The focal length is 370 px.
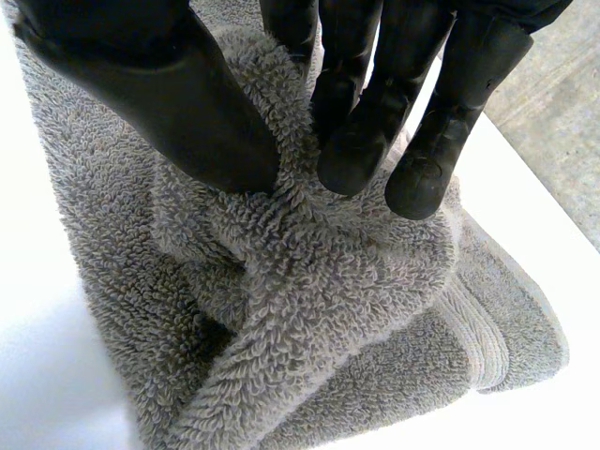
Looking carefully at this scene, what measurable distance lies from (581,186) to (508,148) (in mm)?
126

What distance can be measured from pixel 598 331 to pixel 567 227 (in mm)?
166

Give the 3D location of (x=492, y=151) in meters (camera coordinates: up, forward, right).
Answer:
(0.108, 0.560, 0.299)

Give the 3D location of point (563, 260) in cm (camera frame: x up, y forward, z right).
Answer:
(-5.2, 49.8, 36.4)

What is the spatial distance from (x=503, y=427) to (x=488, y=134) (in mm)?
436

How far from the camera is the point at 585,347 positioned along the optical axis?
0.430m

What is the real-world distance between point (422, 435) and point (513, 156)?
467mm

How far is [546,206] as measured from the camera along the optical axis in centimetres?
55.1

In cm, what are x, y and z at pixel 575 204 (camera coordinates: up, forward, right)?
(2.7, 58.6, 44.6)

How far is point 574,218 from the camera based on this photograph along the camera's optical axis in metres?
0.588

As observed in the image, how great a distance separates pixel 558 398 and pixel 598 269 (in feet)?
0.827

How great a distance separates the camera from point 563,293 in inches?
18.25

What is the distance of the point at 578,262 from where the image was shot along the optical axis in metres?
0.512

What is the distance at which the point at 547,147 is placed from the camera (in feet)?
1.988

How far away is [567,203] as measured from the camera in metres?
0.593

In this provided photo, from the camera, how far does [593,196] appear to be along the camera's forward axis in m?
0.569

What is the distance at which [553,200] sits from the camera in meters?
0.593
